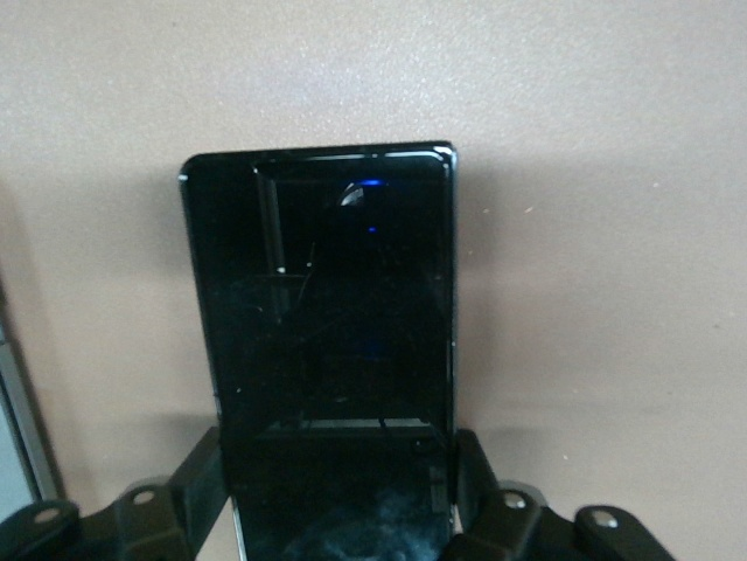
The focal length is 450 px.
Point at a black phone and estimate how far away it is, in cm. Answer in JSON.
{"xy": [322, 246], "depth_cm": 11.7}
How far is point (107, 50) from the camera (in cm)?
12.2
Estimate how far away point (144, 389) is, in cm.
15.0
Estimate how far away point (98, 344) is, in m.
0.146
